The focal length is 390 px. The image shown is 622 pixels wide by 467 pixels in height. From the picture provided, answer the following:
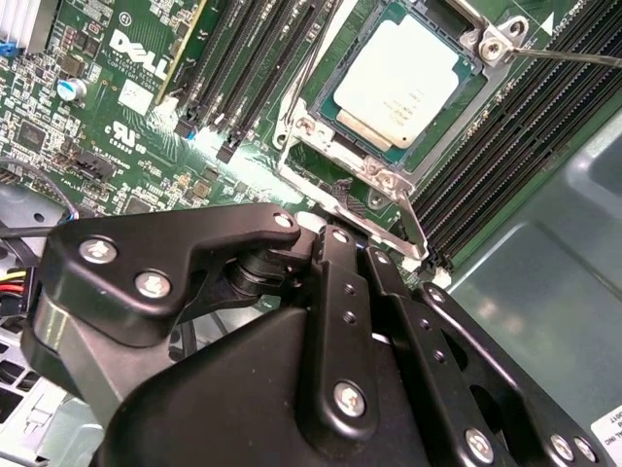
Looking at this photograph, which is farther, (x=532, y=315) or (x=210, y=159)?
(x=210, y=159)

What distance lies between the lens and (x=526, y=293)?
16.9 centimetres

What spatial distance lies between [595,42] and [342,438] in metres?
0.187

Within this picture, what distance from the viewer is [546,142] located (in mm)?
178

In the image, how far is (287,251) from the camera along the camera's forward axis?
0.381ft

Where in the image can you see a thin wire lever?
(564, 54)

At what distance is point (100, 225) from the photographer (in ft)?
0.256

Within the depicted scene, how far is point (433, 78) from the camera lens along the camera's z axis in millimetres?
161

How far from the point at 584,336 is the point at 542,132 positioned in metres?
0.092

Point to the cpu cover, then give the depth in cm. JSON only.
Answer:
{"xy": [331, 147], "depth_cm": 17.9}

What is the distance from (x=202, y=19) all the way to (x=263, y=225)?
82 mm

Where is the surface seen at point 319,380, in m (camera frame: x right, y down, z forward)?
(0.002, 0.026, 0.066)

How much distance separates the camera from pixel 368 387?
2.75 inches

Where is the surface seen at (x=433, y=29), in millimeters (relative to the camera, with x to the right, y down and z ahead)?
(51, -82, 155)

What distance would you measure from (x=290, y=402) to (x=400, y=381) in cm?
3.0

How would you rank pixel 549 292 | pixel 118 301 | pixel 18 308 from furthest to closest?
pixel 18 308 > pixel 549 292 > pixel 118 301

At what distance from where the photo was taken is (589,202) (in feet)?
0.537

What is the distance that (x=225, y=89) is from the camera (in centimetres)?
16.9

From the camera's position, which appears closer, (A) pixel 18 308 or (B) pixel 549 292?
(B) pixel 549 292
